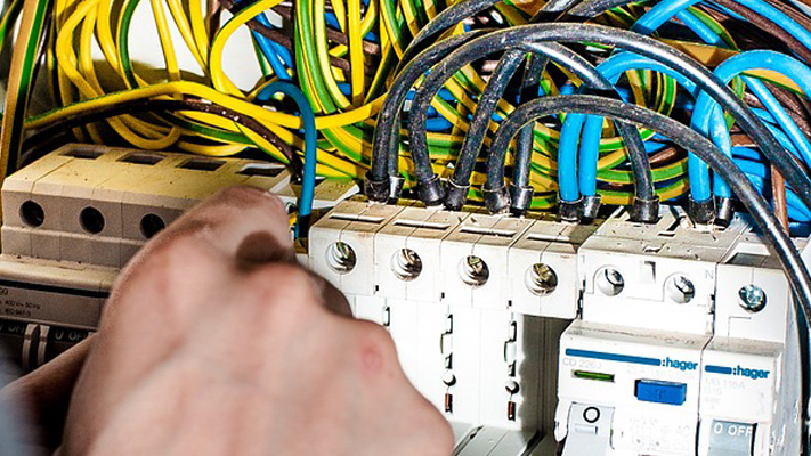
In this image, the depth of the label on terminal block at pixel 41,302 is roughly 59.8 cm.
Between the label on terminal block at pixel 41,302 and the blue wire at pixel 307,146, the distance is 8.3 cm.
Along the camera's viewing axis, the terminal block at pixel 91,237 is 59.9 cm out.
The distance between the lens and the surface at 272,125 is 59.7 cm.
The camera is separated from the blue wire at pixel 307,146 by 57.9 cm.
